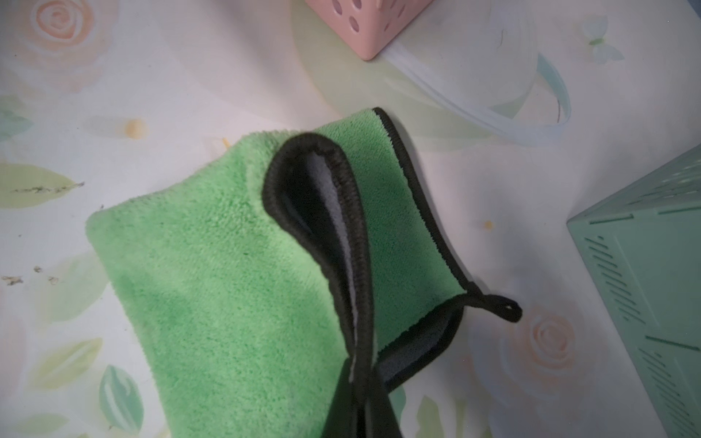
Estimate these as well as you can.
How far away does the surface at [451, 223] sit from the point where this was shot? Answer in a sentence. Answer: It's 18 cm away.
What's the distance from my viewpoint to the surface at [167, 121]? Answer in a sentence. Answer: The camera is 16 cm from the surface at [167, 121].
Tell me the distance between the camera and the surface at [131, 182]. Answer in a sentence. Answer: The depth is 15 cm.
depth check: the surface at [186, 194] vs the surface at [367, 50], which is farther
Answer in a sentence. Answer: I'd go with the surface at [367, 50].
